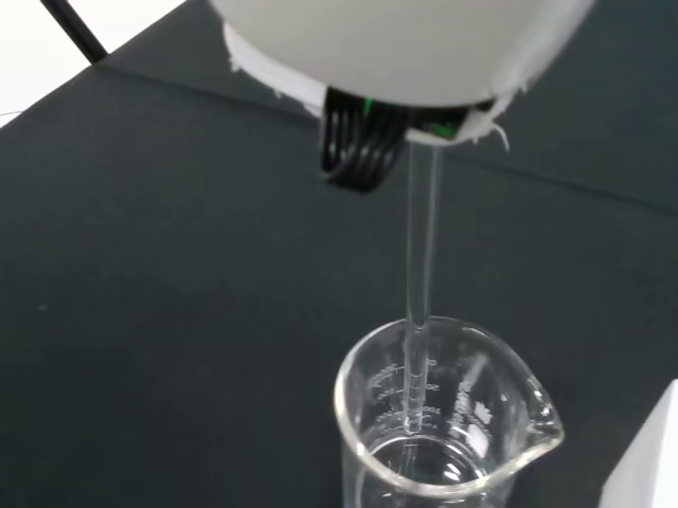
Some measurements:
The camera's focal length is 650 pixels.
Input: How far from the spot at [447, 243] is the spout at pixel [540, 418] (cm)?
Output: 19.5 cm
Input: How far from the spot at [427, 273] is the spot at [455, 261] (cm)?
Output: 2.3 cm
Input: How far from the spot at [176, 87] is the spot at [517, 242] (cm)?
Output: 30.5 cm
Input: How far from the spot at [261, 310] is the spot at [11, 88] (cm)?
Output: 32.9 cm
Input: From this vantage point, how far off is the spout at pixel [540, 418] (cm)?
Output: 21.5 cm
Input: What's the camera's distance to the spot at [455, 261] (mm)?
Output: 390 mm
